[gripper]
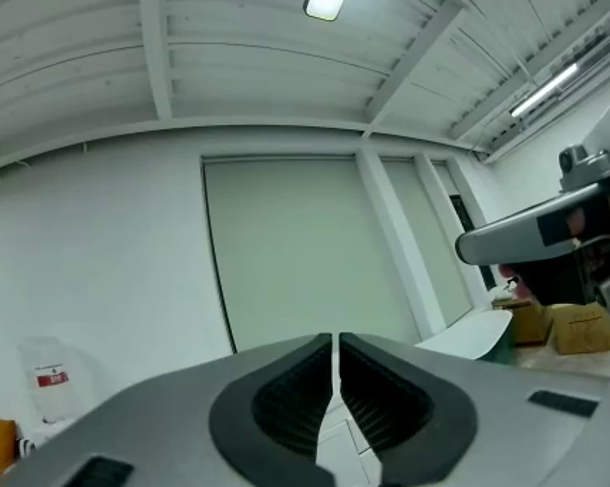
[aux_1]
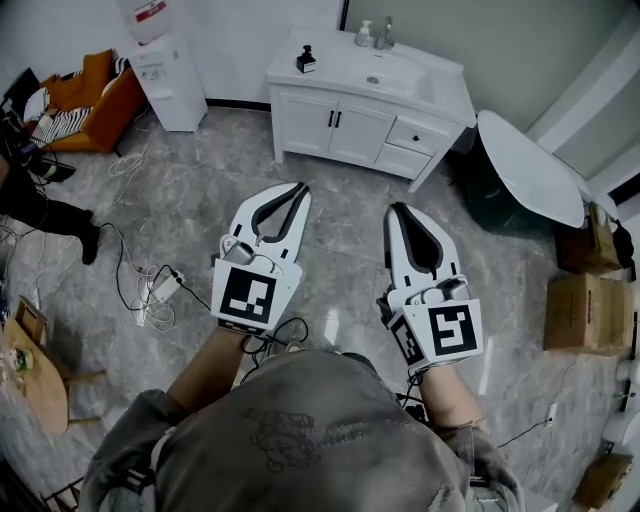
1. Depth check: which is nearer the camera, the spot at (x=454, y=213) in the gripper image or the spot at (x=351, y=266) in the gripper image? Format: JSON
{"value": "spot at (x=351, y=266) in the gripper image"}
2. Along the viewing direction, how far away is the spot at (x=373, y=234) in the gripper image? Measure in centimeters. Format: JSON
{"value_cm": 200}
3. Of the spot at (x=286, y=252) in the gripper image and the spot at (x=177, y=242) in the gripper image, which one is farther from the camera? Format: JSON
{"value": "spot at (x=286, y=252) in the gripper image"}
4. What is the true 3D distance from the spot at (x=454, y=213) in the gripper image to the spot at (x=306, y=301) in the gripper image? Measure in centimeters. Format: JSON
{"value_cm": 211}
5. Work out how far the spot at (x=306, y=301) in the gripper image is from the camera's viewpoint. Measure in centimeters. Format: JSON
{"value_cm": 161}
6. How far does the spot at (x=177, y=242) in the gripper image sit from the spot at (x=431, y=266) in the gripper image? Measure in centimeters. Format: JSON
{"value_cm": 238}
